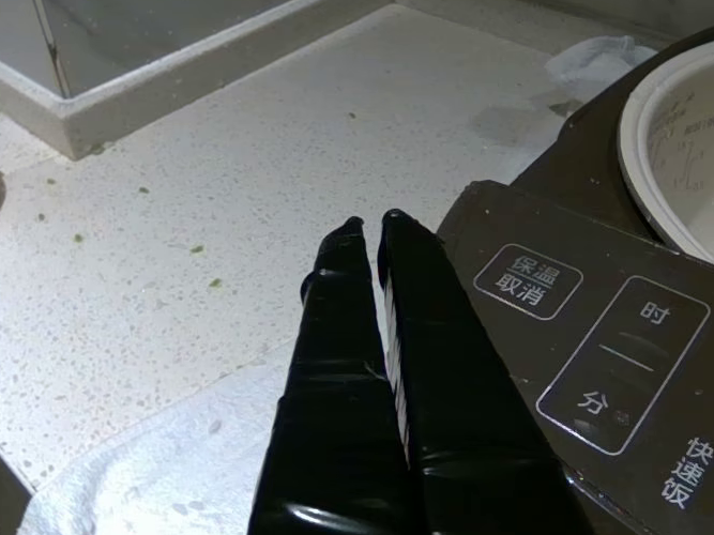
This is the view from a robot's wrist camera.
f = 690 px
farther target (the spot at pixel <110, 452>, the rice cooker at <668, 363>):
the spot at pixel <110, 452>
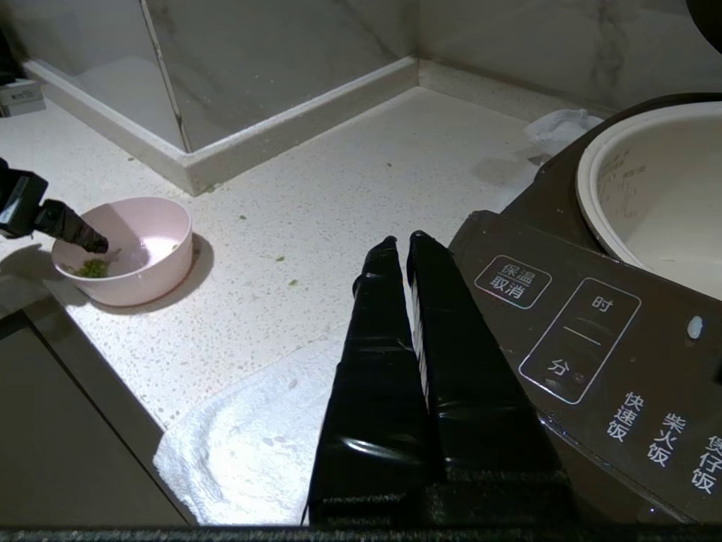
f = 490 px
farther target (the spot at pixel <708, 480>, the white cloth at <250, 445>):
the white cloth at <250, 445>
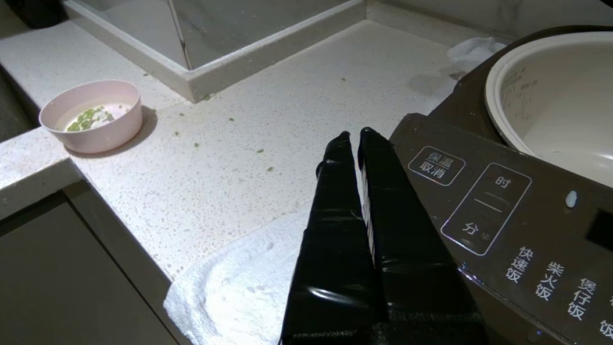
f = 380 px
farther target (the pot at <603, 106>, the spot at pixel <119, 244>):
the spot at pixel <119, 244>
